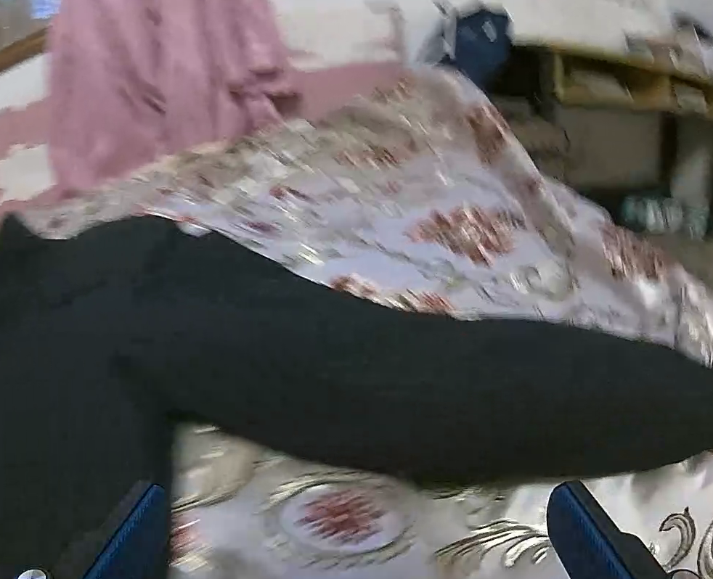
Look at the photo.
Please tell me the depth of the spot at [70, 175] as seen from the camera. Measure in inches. around 41.0 inches
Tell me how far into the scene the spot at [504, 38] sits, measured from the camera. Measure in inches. around 40.4 inches
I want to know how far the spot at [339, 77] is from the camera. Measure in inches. around 46.4 inches
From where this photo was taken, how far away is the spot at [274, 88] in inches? around 42.5 inches
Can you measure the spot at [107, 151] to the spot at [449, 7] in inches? around 41.3 inches
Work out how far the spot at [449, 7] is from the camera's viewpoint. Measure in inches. around 45.4 inches
